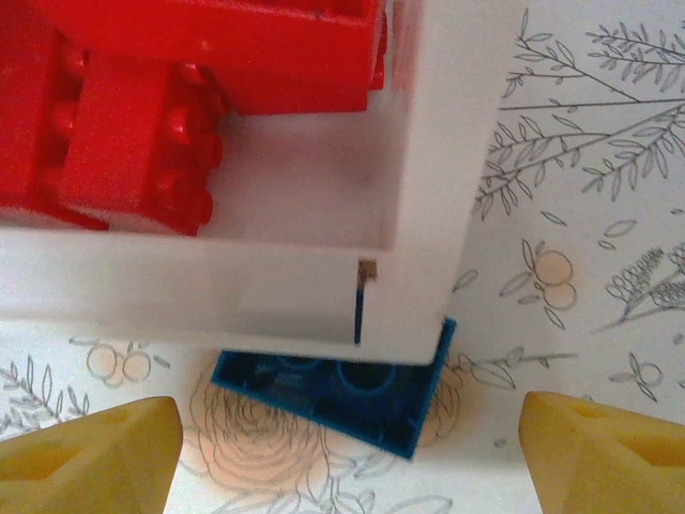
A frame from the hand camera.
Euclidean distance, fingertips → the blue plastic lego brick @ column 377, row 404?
Measured at the fingertips, my distance to the blue plastic lego brick @ column 377, row 404 is 0.7 centimetres.

